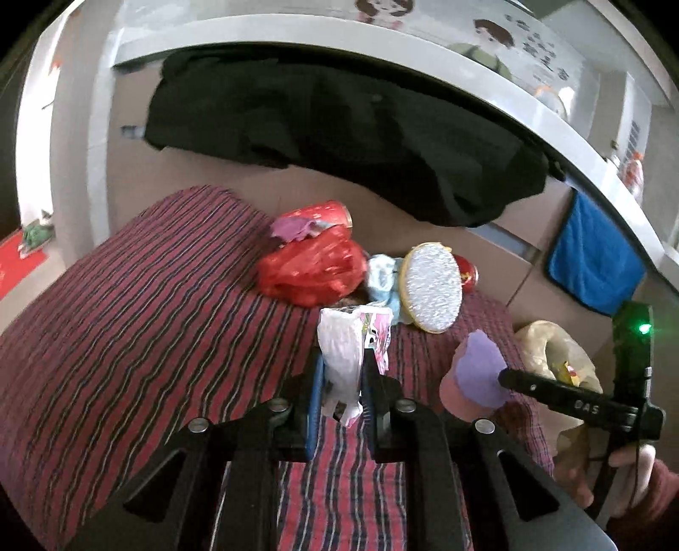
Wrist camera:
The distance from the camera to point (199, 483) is 40 mm.
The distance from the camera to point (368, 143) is 291 mm.
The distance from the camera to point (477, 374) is 205 mm.
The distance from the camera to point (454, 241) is 375 mm.
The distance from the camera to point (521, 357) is 297 mm.
